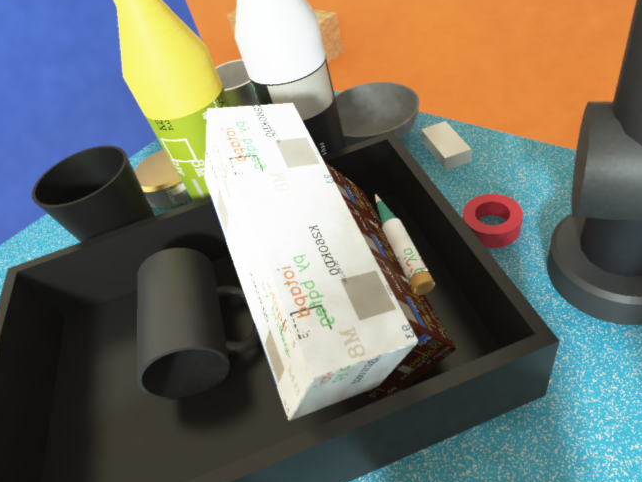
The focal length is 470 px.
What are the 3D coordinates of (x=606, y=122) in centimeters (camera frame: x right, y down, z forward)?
(17.6, -7.3, 27.6)

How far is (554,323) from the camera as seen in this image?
0.36m

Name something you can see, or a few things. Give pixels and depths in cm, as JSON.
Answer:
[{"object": "mug", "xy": [183, 324], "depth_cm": 36.0}, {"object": "marker", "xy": [405, 251], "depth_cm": 35.6}, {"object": "block", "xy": [446, 145], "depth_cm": 51.4}]

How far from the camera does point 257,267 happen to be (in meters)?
0.28

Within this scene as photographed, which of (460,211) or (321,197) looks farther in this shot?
(460,211)

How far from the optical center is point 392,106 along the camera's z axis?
1.938ft

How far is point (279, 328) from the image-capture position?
265 mm

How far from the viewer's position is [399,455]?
1.042ft

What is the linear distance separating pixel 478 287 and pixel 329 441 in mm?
162

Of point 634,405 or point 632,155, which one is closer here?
point 632,155

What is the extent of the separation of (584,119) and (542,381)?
0.18 m

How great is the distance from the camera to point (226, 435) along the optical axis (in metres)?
0.36

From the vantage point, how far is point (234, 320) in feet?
1.42

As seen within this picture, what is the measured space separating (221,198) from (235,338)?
5.61 inches

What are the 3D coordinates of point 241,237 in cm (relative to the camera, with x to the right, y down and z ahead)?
(-5.1, -0.2, 30.5)

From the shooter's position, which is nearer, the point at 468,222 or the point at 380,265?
the point at 380,265

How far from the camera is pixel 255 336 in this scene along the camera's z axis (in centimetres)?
40.0

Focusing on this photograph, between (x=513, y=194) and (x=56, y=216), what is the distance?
43.8 centimetres
